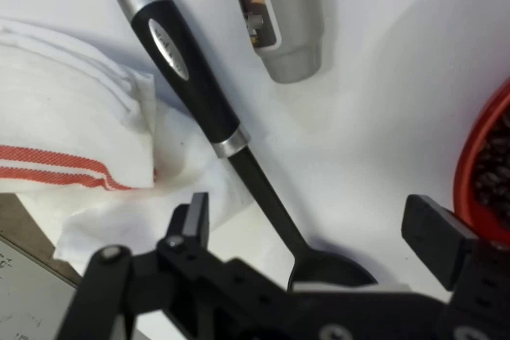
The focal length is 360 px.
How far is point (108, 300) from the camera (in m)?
0.089
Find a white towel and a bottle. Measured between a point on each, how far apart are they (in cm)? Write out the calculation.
White towel: pixel (48, 107), depth: about 23.0 cm
Bottle: pixel (293, 37), depth: about 18.4 cm
Gap in the image plane: about 15.3 cm
Depth gap = 23.0 - 18.4 = 4.6 cm
Straight-line distance = sqrt(gap in the image plane^2 + depth gap^2) = sqrt(15.3^2 + 4.6^2) = 16.0 cm
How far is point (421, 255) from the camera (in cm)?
14.6
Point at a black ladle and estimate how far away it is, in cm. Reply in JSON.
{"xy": [189, 73], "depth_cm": 20.6}
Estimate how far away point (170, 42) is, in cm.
20.2
